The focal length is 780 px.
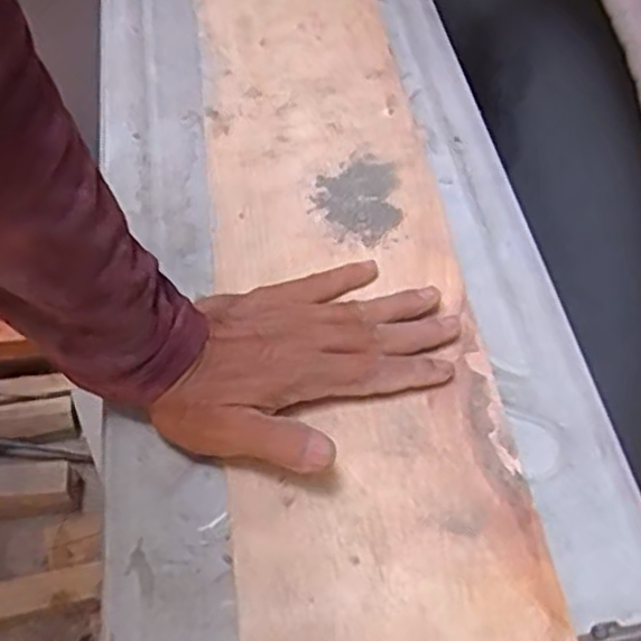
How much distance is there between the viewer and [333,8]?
2.016 ft

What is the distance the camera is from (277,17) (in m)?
0.616

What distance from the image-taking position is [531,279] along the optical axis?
48.7cm

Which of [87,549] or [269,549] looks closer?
[269,549]

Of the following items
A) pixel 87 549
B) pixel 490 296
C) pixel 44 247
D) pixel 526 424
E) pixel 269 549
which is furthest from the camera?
pixel 87 549

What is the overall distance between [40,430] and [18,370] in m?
0.104

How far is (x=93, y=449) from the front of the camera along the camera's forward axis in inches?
38.55

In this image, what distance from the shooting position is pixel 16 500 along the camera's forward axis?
0.931m

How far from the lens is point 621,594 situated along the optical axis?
15.07 inches

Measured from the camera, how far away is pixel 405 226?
19.59 inches

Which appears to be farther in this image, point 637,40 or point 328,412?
point 637,40

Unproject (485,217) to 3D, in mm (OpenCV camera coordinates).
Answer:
(110, -69, 513)

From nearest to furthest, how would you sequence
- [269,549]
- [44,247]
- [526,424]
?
[44,247], [269,549], [526,424]

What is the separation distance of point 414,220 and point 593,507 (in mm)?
203

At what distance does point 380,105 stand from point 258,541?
318 mm

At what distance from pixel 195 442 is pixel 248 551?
0.060 meters

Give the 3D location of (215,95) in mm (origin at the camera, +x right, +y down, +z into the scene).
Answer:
(-77, -167, 570)

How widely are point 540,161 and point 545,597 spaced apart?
58.8 cm

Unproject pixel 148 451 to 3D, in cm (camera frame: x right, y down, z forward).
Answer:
(-9.3, 7.0, 43.0)

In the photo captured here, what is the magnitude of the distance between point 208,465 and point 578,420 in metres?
0.205

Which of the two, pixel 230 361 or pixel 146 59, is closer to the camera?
pixel 230 361

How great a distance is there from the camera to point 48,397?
0.994 meters

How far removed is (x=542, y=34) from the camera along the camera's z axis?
2.795 ft
